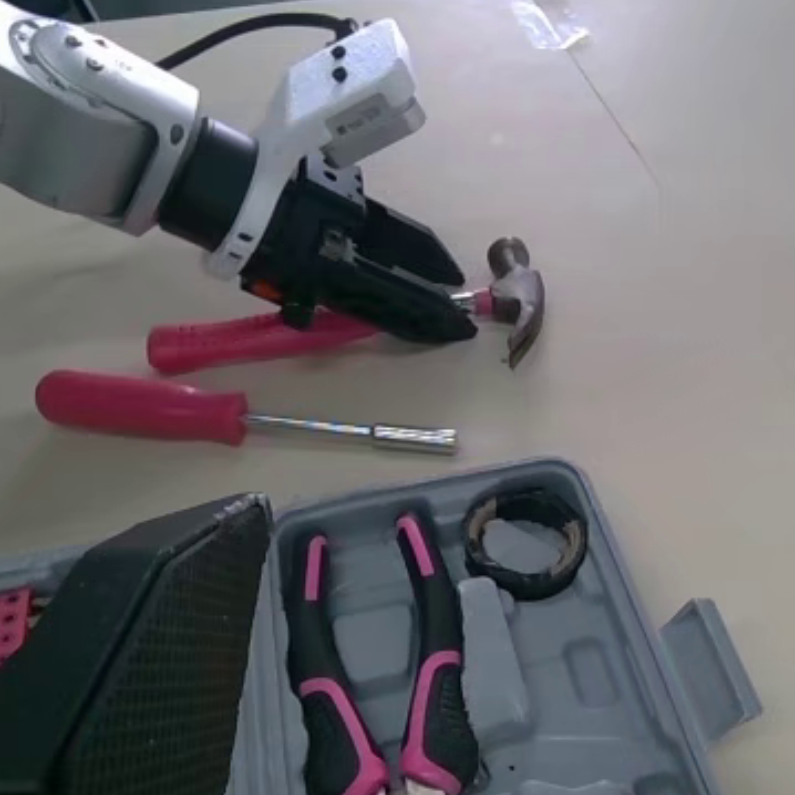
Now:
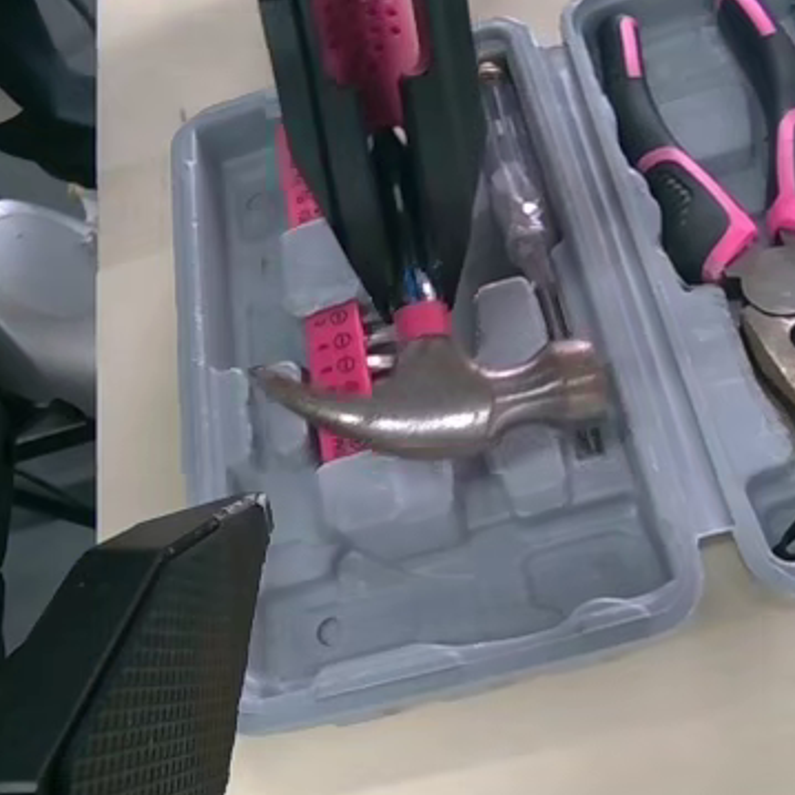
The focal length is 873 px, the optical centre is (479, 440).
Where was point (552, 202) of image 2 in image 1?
hidden
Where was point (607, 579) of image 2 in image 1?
out of view
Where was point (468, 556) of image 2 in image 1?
out of view
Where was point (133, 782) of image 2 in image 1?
on the gripper
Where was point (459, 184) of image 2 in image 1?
hidden
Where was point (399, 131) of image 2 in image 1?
hidden
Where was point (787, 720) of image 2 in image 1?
out of view
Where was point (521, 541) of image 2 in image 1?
out of view
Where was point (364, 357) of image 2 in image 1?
out of view
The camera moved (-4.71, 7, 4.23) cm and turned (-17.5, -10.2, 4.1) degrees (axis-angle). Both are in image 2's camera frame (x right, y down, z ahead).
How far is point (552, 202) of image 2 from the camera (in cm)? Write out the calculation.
In image 1: hidden, so can't triangulate
Depth by eye ~ 23.8 cm
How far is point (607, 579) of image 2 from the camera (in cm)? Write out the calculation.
In image 1: out of view, so can't triangulate
Depth by eye ~ 20.5 cm
